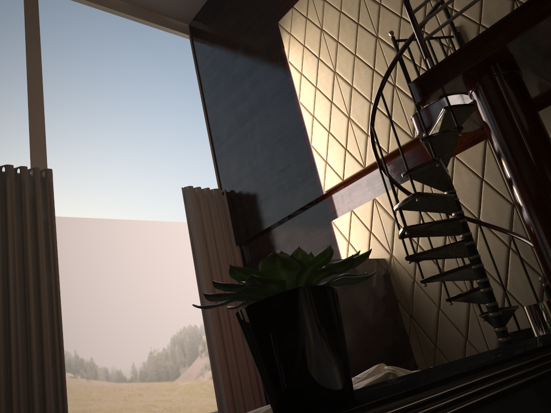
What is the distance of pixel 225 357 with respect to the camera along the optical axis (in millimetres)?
5705

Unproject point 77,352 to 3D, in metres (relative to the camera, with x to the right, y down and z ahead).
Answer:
(-2.22, 1.64, 5.35)

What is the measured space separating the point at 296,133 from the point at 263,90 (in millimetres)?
912

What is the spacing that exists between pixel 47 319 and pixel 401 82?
13.4 feet

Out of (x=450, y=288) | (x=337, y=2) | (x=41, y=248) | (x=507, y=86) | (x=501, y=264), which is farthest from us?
(x=337, y=2)

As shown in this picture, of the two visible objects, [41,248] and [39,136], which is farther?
[39,136]

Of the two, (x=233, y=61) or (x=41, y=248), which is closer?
(x=41, y=248)

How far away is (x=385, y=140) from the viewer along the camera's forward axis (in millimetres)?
4652

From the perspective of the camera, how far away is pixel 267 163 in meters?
6.05

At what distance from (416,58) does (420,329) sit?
2.48m

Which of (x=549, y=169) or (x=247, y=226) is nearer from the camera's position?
(x=549, y=169)

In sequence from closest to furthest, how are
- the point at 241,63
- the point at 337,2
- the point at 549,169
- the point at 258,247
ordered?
the point at 549,169 < the point at 337,2 < the point at 258,247 < the point at 241,63

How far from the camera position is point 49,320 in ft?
15.3

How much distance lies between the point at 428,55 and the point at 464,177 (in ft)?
4.12

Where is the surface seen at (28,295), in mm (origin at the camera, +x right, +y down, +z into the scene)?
(-2368, 855, 4581)

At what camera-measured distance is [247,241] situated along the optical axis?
6.34m

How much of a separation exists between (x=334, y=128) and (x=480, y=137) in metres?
1.60

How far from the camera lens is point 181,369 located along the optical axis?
6.03 meters

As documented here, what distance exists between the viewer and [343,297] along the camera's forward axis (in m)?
3.99

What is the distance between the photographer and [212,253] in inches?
245

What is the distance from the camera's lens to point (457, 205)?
3.44 meters

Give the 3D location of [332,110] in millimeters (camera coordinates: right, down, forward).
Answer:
(620, -1049, 5211)

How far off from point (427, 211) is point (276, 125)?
292 cm
